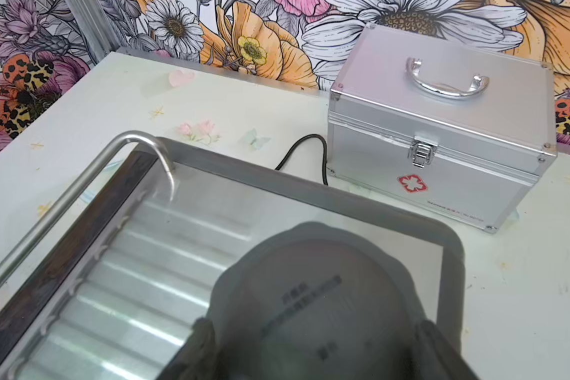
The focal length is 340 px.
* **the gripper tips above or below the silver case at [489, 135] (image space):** below
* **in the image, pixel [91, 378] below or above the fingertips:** below
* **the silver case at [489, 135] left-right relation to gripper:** right
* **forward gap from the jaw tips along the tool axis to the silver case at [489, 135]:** 28 cm
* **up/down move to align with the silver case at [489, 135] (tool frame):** down 7 cm
